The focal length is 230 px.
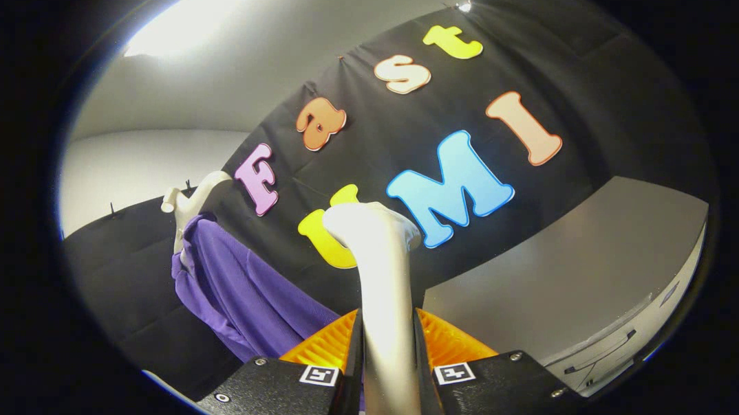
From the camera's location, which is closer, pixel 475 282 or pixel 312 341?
pixel 312 341

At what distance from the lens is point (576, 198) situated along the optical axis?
516 millimetres

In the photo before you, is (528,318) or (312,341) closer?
(312,341)

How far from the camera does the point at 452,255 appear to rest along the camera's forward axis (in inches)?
28.71

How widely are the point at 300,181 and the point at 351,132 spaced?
318mm

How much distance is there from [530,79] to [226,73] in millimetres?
2465

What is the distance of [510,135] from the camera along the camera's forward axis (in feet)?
1.959

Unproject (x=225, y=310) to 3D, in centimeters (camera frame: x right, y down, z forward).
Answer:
(-27.1, 21.2, 31.1)

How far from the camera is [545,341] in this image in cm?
16.1

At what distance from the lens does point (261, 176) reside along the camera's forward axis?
0.983 metres

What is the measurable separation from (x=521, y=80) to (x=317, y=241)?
1.061 metres

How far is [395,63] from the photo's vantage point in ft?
2.374

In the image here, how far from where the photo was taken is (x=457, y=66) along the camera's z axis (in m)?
0.627

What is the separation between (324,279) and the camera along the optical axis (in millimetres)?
896

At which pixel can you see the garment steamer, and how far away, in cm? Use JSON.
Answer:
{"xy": [381, 299], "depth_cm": 12.1}

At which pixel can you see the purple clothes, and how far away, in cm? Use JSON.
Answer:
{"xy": [248, 293], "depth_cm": 29.8}

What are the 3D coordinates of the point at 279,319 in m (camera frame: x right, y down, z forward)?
(-0.144, 0.196, 0.290)

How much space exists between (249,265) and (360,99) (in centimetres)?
78.5

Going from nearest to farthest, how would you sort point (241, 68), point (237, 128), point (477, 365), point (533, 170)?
point (477, 365), point (533, 170), point (241, 68), point (237, 128)
